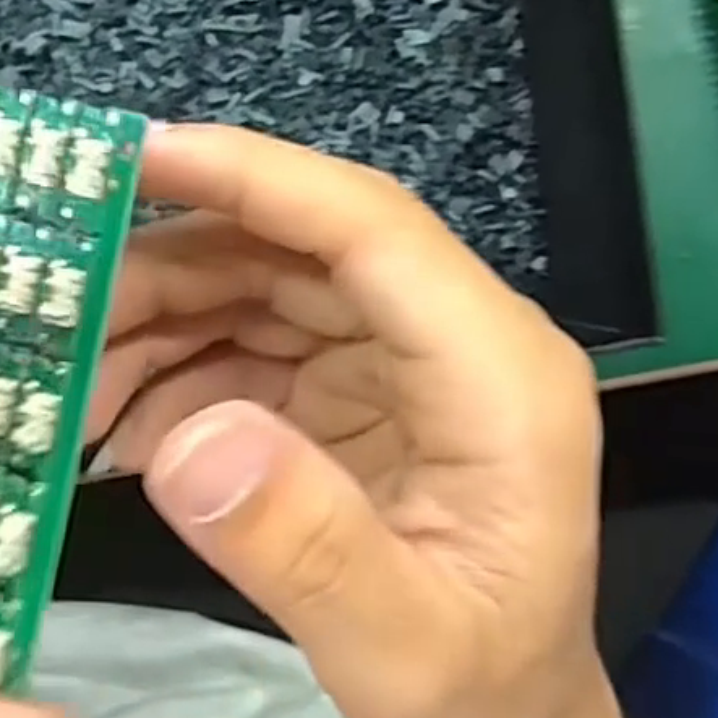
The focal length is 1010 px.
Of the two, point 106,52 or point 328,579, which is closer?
point 328,579

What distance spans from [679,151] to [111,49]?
0.627 ft

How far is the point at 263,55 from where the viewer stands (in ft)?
0.885

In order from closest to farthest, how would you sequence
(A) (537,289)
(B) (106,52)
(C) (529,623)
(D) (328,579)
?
(D) (328,579) → (C) (529,623) → (B) (106,52) → (A) (537,289)

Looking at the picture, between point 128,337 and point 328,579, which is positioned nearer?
point 328,579

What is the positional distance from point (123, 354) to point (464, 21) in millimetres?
157

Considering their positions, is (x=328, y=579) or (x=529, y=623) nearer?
(x=328, y=579)

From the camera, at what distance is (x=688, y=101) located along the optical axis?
13.36 inches

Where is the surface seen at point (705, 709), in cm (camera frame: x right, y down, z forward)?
(16.4, 16.6, 52.4)

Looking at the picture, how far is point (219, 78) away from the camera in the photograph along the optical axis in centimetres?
26.5

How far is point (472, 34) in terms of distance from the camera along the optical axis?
0.282 meters

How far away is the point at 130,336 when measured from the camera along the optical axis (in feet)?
0.576

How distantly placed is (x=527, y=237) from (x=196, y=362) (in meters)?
0.134

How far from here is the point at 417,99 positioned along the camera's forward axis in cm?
28.0

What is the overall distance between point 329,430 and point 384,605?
6.4cm

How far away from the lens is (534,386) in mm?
159

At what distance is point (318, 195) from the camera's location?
14.9 centimetres

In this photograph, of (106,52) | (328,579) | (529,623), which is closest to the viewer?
(328,579)

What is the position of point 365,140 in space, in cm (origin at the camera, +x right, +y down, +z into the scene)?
(0.1, -6.2, 27.8)

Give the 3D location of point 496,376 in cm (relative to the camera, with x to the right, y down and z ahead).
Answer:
(2.0, 0.2, 15.4)

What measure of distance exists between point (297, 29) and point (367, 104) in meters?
0.028

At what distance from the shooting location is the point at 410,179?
0.282 meters
